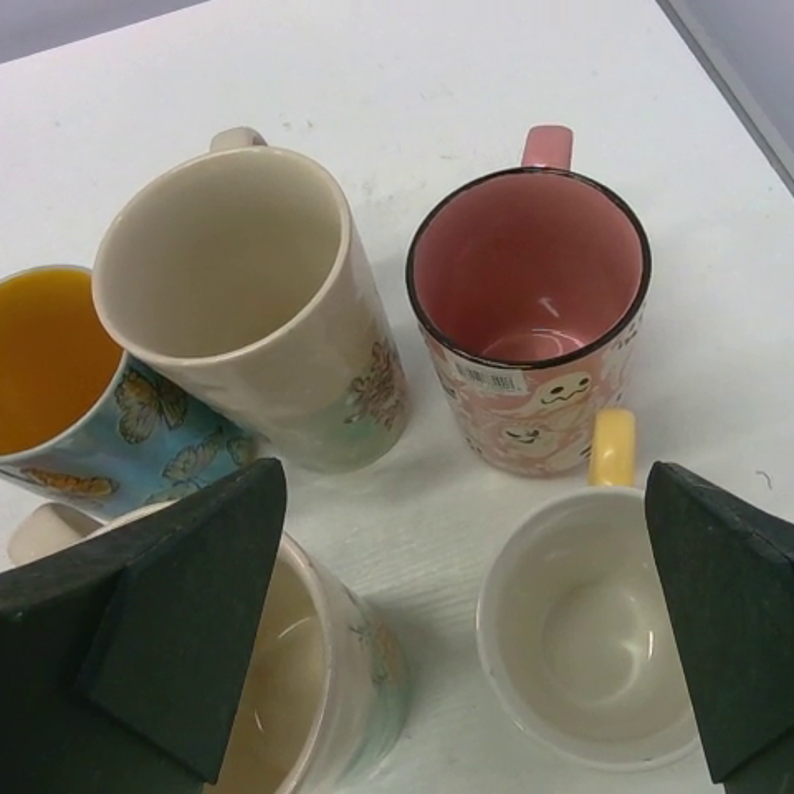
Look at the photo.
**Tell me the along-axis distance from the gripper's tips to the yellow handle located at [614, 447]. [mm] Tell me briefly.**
About 50 mm along the axis.

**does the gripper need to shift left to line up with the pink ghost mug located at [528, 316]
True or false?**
False

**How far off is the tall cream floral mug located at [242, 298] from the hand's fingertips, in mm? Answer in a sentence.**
It's 184 mm.

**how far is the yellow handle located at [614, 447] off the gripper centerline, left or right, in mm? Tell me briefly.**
Just about 50 mm to the right.

